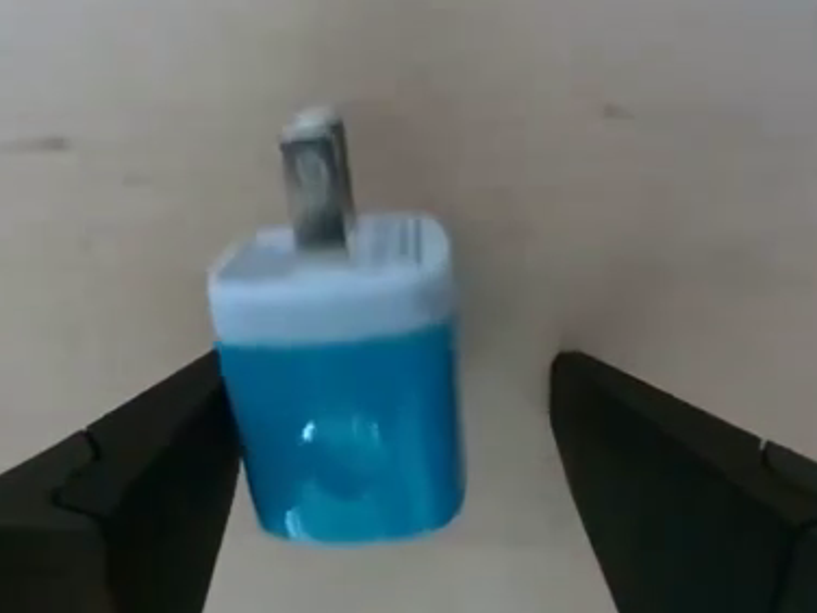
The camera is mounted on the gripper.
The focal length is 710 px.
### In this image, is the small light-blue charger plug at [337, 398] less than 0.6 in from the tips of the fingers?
no

